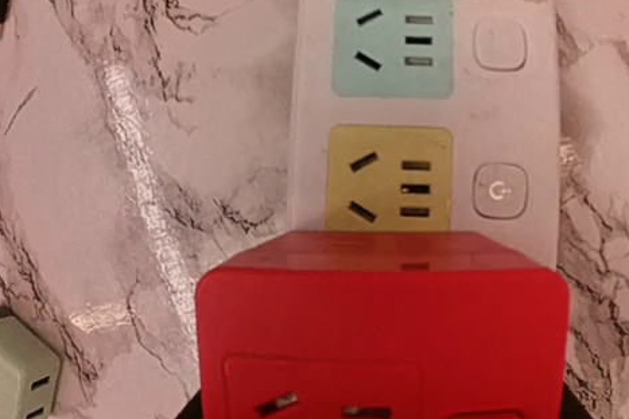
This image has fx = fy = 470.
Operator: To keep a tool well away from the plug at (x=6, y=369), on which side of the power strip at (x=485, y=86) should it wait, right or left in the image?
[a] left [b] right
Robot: b
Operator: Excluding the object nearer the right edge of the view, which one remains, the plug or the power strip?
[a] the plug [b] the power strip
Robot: a
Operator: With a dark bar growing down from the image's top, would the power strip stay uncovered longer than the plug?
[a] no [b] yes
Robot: a
